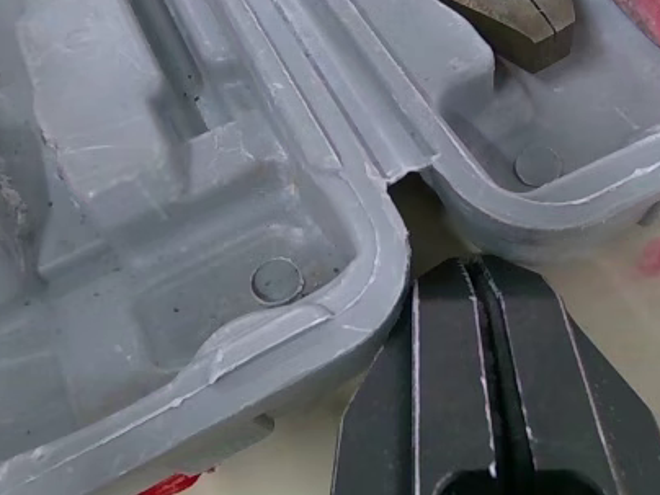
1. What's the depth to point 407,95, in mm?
roughly 92 millimeters
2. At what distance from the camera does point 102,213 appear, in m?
roughly 0.099 meters
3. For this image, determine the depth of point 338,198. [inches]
roughly 3.4 inches
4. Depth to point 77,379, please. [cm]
roughly 10.1 centimeters
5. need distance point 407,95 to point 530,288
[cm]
roughly 3.3 centimeters
